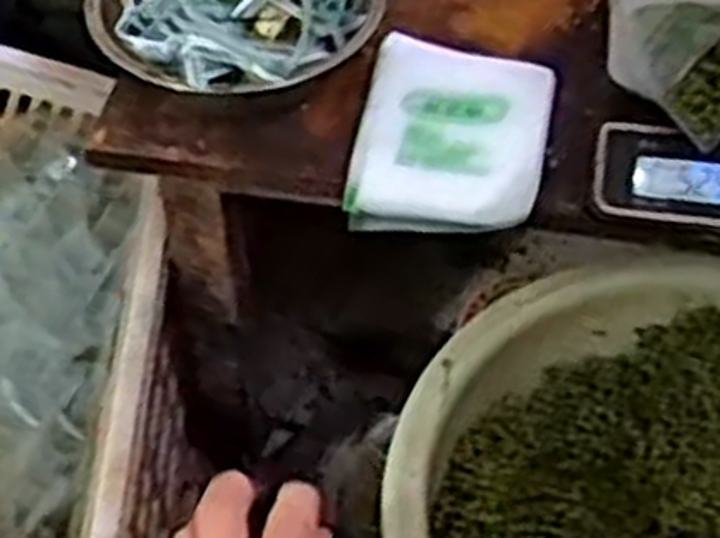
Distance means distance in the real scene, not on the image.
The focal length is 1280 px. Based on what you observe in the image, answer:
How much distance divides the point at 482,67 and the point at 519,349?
0.630 ft

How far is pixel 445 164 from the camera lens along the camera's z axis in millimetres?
785

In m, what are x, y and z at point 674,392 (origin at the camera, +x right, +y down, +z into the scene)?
(0.205, 0.081, 0.852)

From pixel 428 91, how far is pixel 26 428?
33.9cm

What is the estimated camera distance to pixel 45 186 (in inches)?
38.98

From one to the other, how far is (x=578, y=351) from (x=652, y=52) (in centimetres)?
22.9

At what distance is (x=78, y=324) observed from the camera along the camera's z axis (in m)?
0.905

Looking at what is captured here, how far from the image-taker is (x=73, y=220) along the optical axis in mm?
993

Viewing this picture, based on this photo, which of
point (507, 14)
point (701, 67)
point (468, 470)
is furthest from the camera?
point (507, 14)

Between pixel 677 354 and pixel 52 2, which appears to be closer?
pixel 677 354

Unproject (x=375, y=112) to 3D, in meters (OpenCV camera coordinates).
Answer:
(0.010, -0.099, 0.812)

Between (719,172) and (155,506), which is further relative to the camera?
(155,506)

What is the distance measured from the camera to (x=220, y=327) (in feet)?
3.220

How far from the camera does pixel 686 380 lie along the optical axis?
85.5 centimetres

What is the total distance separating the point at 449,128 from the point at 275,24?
13.0cm

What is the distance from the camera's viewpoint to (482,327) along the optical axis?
0.831 metres

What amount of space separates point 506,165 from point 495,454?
187 millimetres

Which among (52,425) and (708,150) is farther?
(52,425)

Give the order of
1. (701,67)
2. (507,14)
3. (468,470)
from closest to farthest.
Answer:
(701,67) < (468,470) < (507,14)

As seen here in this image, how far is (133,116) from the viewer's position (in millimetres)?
823

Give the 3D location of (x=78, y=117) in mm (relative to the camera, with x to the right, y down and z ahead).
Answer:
(-226, -121, 1016)

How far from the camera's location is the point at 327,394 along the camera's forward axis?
3.944ft

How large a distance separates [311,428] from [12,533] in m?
0.448
